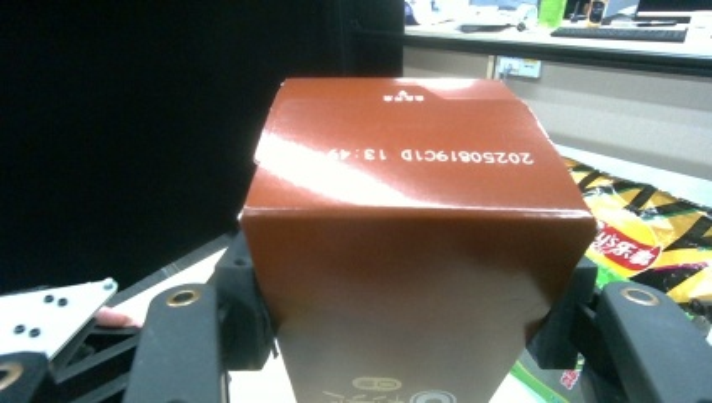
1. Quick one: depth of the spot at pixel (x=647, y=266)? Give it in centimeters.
28
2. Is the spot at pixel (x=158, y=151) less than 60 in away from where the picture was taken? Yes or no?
yes
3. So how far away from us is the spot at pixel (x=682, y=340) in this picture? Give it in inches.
2
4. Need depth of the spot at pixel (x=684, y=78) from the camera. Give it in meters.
1.22
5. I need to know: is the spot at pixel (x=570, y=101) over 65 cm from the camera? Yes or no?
yes
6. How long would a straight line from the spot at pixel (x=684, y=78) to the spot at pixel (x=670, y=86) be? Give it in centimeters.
4
